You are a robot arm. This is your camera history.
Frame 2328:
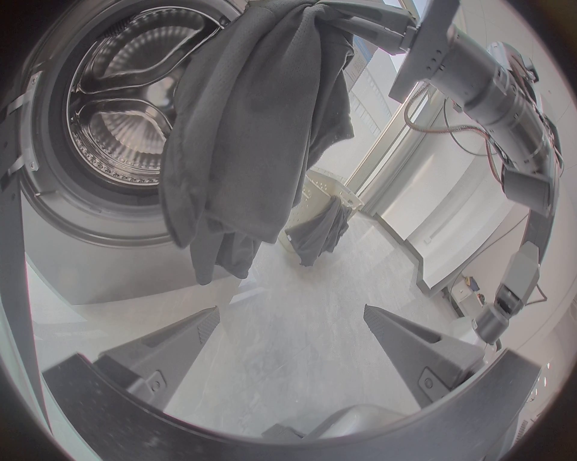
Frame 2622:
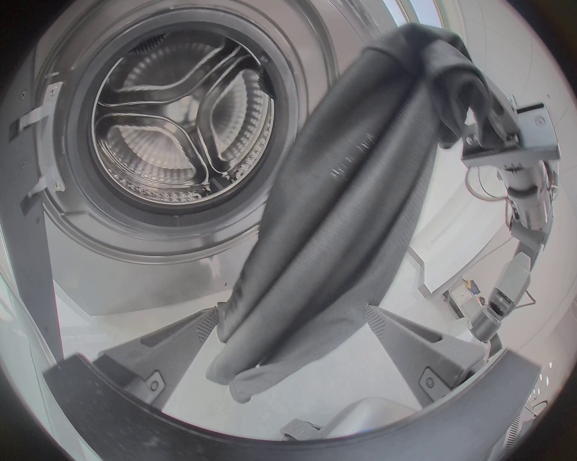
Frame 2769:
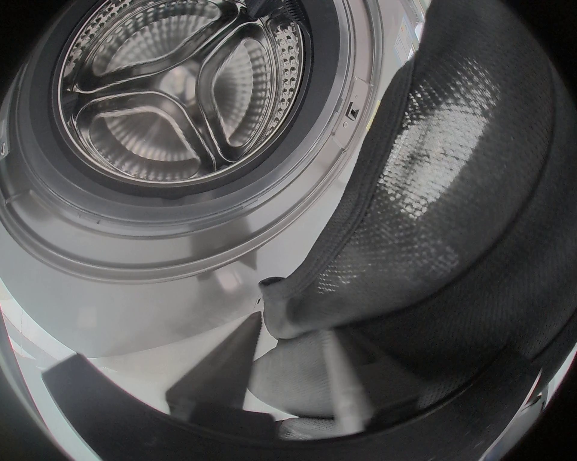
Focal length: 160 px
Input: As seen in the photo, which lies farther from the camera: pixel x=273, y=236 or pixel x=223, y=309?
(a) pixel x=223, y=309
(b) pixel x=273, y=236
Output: (a) pixel x=223, y=309
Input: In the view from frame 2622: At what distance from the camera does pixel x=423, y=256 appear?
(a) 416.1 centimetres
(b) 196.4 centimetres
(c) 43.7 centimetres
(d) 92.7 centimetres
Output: (b) 196.4 centimetres
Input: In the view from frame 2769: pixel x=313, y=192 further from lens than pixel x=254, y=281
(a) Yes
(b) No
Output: (b) No
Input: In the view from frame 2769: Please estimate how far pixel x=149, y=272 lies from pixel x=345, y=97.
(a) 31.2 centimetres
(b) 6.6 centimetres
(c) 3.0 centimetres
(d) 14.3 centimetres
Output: (a) 31.2 centimetres
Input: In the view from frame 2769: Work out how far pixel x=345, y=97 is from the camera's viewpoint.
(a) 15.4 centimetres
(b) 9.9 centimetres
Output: (a) 15.4 centimetres
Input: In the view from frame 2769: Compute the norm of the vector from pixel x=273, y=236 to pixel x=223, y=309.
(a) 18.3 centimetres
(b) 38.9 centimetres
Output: (a) 18.3 centimetres
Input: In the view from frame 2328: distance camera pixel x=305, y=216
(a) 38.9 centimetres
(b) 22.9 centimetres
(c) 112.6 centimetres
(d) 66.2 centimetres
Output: (d) 66.2 centimetres
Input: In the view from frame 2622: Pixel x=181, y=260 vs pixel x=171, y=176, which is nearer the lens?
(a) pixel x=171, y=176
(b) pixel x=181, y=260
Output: (b) pixel x=181, y=260
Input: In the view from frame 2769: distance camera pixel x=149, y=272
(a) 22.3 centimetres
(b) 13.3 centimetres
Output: (b) 13.3 centimetres
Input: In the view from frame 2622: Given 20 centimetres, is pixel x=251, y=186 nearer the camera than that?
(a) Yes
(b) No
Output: (b) No
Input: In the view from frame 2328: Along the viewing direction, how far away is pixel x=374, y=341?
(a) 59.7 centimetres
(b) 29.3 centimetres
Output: (a) 59.7 centimetres
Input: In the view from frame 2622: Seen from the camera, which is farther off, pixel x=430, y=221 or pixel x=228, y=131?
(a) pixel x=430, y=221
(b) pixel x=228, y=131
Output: (a) pixel x=430, y=221
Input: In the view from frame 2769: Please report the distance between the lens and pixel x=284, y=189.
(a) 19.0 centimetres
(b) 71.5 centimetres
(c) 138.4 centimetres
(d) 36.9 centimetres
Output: (a) 19.0 centimetres
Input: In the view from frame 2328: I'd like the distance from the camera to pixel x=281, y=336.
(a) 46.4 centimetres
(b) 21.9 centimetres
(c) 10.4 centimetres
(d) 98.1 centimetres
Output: (a) 46.4 centimetres
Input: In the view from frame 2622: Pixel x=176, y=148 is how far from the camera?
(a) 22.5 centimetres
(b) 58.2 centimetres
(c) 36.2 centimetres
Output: (c) 36.2 centimetres
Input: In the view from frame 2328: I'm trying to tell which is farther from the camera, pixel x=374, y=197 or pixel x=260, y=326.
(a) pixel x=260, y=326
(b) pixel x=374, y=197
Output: (b) pixel x=374, y=197
